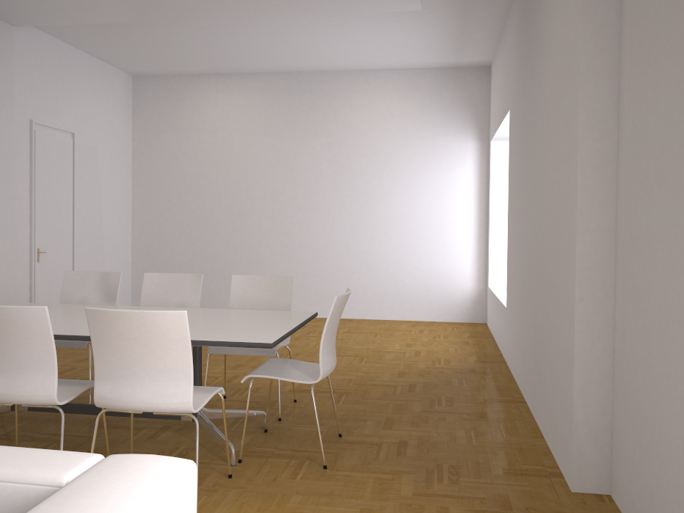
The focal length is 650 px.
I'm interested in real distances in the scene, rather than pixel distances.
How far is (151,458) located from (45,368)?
80.3 inches

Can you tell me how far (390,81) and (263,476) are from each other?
6742 mm

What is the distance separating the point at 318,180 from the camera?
921cm

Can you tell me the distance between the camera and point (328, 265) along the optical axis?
30.3 feet

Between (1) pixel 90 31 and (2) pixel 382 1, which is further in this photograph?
(1) pixel 90 31

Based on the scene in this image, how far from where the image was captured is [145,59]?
8562mm

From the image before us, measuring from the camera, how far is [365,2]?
19.1 feet

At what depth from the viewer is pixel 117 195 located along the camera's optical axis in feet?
30.2

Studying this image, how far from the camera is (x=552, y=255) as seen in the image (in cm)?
384

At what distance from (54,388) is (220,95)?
7018mm

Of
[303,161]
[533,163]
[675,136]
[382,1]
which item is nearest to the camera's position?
[675,136]

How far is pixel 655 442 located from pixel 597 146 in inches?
54.8

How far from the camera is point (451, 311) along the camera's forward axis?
901 cm

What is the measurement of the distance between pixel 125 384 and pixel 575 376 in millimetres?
2145

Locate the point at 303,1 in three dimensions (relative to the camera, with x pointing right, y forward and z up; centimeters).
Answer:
(-35, 579, 230)

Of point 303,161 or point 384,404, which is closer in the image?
point 384,404

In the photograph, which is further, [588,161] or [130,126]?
[130,126]

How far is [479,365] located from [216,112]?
544 cm

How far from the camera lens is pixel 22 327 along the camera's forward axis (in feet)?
9.66

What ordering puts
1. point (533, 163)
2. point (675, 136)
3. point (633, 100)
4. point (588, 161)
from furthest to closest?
point (533, 163) > point (588, 161) > point (633, 100) > point (675, 136)

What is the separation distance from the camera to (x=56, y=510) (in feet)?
3.31

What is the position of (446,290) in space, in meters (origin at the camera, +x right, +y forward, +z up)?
(1.44, 9.01, -0.46)

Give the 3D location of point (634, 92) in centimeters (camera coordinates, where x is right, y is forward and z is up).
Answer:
(129, 288, 73)
